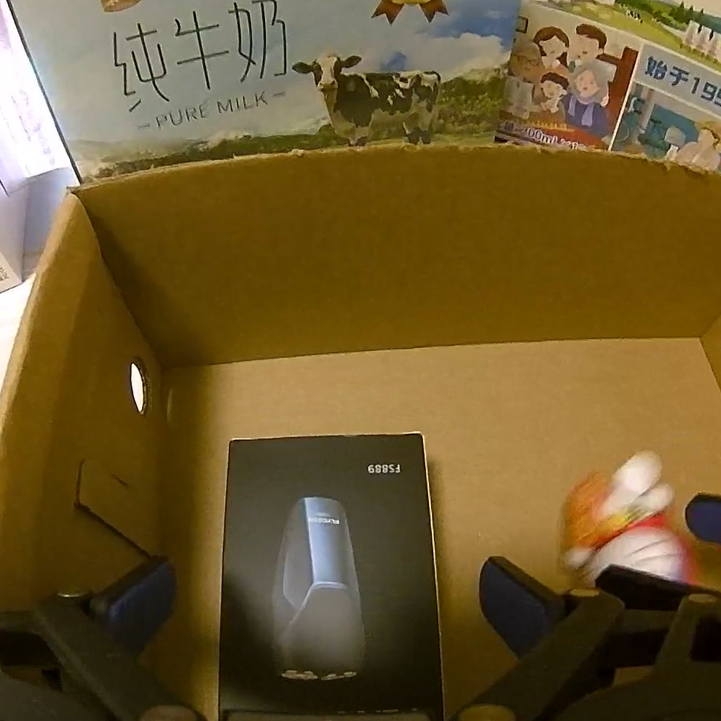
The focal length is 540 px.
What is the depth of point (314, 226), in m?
0.20
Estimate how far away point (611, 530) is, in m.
0.19
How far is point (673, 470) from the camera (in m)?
0.25
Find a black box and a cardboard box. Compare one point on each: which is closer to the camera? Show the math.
Black box: at (329, 572), depth: about 19.0 cm
Cardboard box: at (378, 290), depth: about 23.8 cm
Comparison: 19.0 < 23.8
Answer: black box
